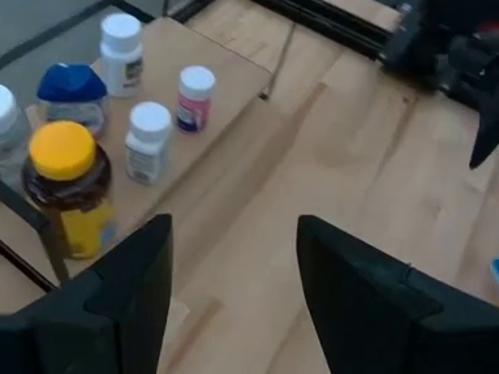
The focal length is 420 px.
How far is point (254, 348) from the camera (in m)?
0.42
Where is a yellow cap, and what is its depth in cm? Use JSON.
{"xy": [63, 146], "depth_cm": 31.7}
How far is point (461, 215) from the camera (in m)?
0.55
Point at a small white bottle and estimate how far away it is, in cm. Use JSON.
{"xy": [121, 47], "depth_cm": 48.3}
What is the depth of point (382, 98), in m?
0.68
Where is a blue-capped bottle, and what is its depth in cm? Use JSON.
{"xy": [72, 94], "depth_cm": 42.5}
